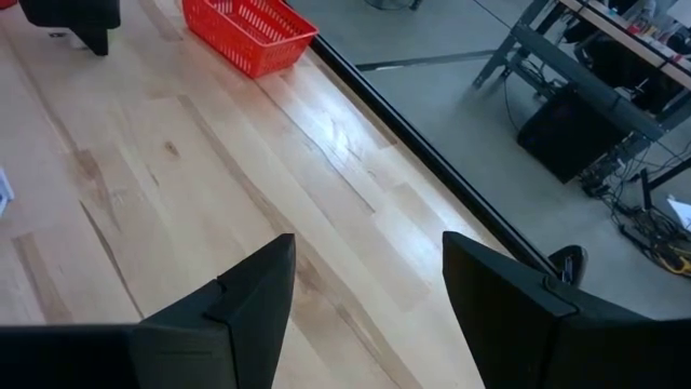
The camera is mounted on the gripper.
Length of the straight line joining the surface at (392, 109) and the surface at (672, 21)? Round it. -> 281 centimeters.
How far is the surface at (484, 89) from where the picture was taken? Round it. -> 293 centimeters.
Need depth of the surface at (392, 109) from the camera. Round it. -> 49 centimeters.
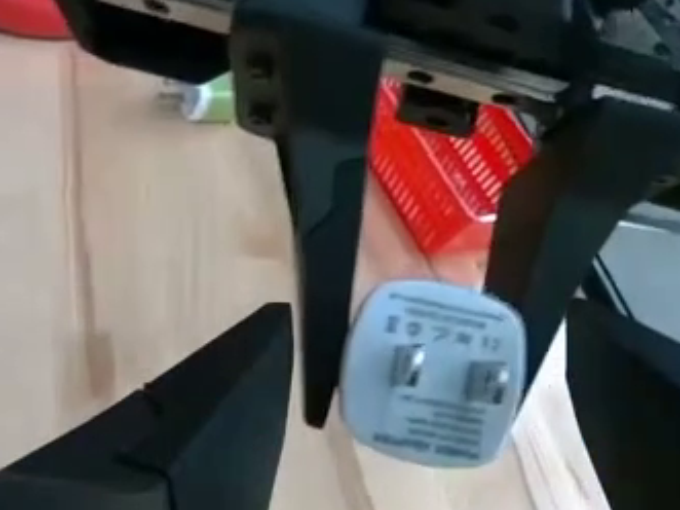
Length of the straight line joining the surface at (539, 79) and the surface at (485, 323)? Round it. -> 6 centimeters.
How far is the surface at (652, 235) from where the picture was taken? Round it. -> 241 centimeters.
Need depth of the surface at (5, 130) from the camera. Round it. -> 35 centimeters.
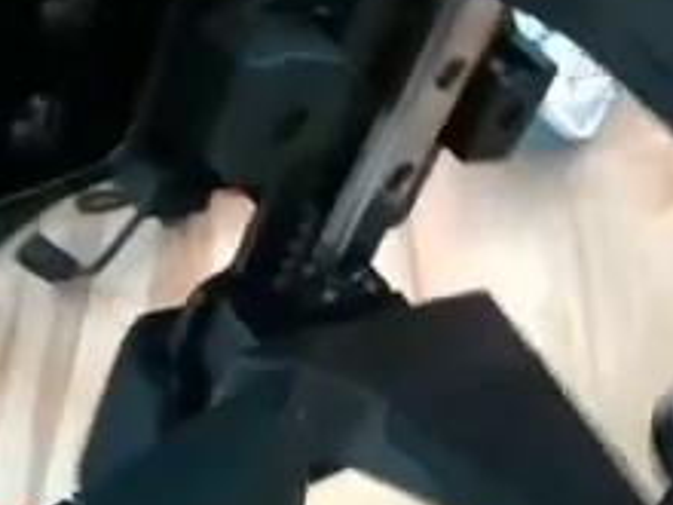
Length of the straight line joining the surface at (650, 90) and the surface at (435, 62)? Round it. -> 4 centimeters.
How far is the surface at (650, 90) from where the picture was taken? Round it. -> 11 centimeters.
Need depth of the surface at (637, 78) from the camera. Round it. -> 12 centimeters.
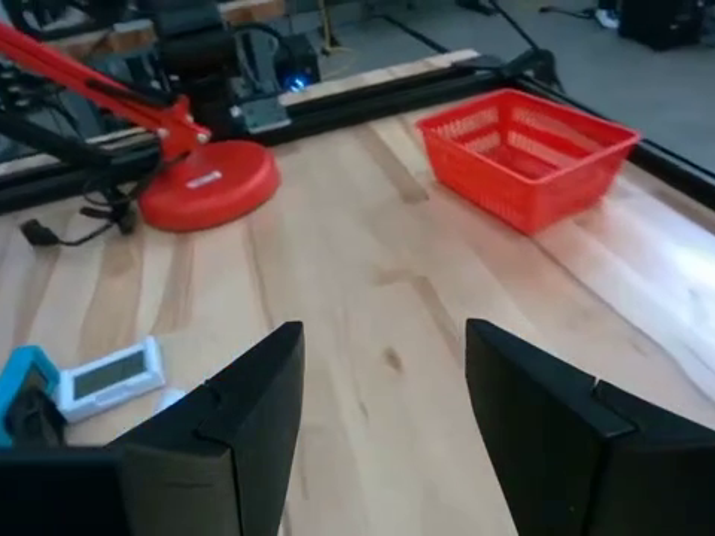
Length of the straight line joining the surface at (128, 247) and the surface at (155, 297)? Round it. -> 9 centimeters.
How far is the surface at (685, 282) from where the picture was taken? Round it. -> 32 centimeters.
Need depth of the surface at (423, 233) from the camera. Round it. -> 41 centimeters.
